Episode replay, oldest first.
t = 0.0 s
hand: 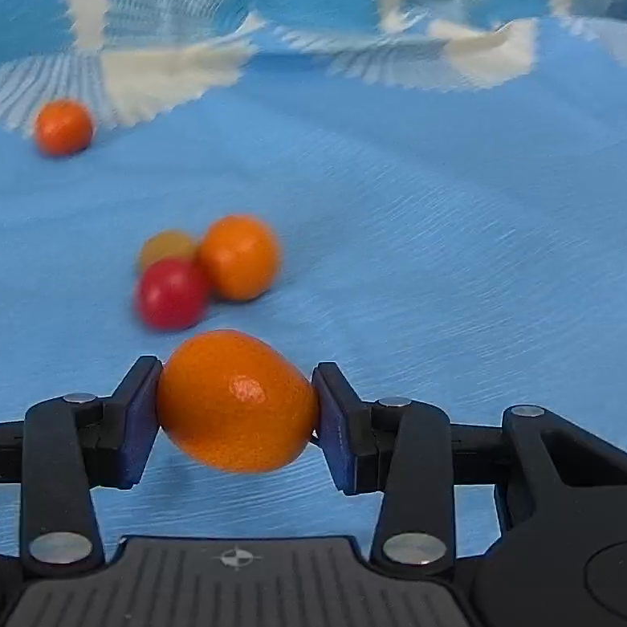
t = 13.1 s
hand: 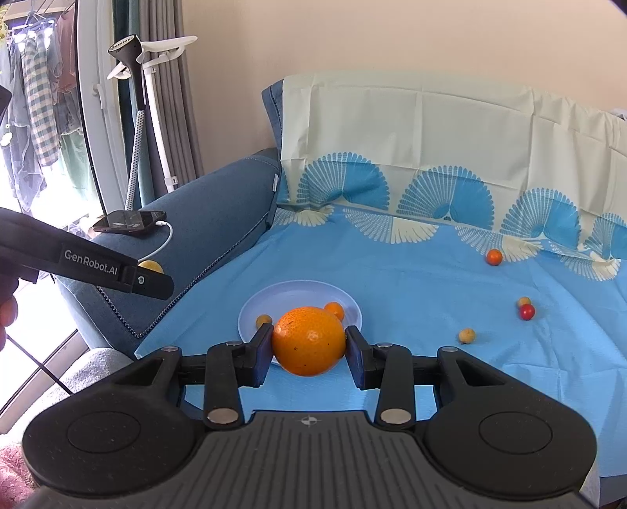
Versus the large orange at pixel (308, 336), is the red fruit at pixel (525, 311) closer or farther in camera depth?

farther

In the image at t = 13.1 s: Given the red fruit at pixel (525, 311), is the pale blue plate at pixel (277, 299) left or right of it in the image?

left

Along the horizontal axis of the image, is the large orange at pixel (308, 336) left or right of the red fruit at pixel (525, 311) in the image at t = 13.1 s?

left

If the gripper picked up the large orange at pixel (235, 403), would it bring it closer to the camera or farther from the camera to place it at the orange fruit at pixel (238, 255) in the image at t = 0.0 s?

farther

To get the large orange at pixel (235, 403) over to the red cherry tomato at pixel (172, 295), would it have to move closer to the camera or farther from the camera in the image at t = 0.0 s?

farther

